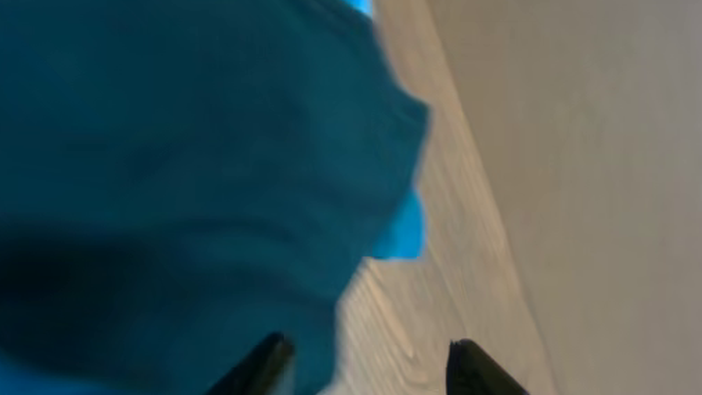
Looking through the camera, the surface at (554, 187) is about 540 mm away.
The vector from the surface at (684, 53) to the surface at (554, 187) has a length of 195 mm.
The distance from the camera to the surface at (662, 190) is 470 mm.
Of the surface at (453, 191) and the surface at (684, 53), the camera is farther from the surface at (453, 191).
Taking the surface at (519, 40) as the reference, the surface at (517, 265) is farther away by 142 mm.
The real-world distance between the surface at (517, 265) and the surface at (662, 190) is approximately 214 mm.
